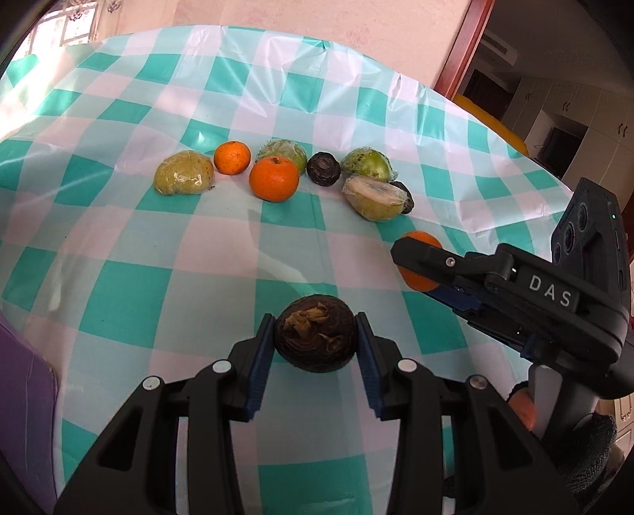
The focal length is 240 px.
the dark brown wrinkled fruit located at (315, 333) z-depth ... 0.103 m.
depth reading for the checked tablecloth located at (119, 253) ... 0.133 m.
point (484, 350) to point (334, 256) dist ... 0.164 m.
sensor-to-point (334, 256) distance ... 0.194 m.
